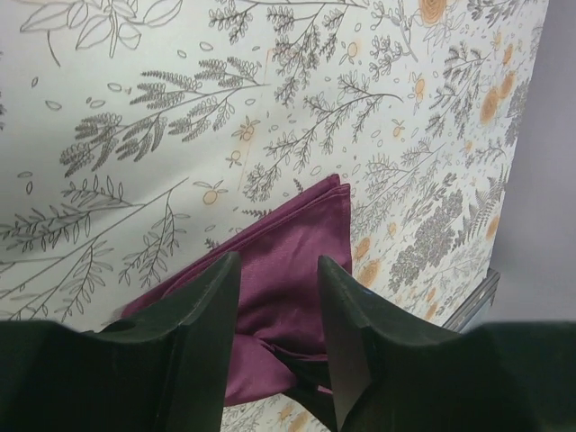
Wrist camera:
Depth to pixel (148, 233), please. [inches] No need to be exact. Roughly 7 inches
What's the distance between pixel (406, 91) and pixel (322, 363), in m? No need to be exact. Roughly 0.22 metres
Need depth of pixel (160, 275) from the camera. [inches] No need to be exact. Roughly 8 inches
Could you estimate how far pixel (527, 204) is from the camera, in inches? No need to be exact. Roughly 22 inches
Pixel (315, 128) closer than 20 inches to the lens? Yep
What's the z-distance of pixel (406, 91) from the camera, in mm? Roughly 284 millimetres
